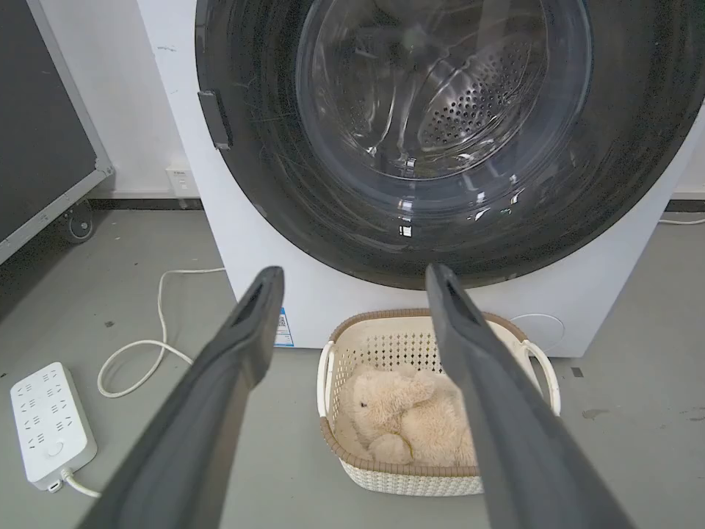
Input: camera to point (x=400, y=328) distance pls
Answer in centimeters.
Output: 59.2 cm
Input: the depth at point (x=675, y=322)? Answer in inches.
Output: 27.7 in
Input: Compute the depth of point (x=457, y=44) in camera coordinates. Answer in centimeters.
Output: 38.3 cm
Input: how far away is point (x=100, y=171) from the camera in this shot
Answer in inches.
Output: 43.0 in
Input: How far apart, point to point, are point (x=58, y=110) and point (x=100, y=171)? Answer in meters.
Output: 0.204 m
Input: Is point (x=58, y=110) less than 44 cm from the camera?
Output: no
